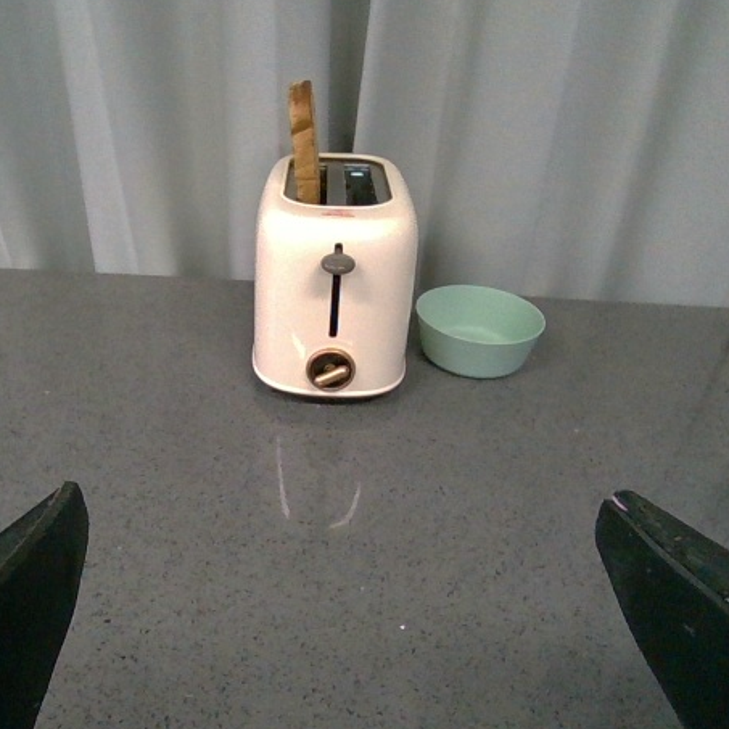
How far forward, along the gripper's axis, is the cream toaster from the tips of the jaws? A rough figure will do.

approximately 0.36 metres

